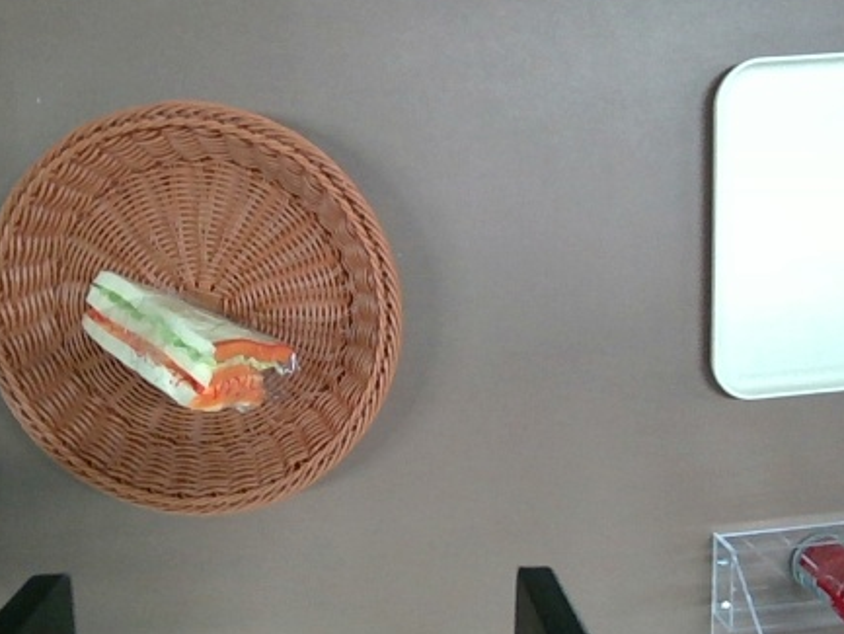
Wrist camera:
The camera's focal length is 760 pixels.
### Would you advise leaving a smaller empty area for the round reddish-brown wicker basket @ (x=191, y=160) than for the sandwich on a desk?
no

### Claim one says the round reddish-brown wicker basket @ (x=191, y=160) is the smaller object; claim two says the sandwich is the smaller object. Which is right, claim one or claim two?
claim two

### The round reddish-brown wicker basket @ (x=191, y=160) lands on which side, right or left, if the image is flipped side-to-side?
right

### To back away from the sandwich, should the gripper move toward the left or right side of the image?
right

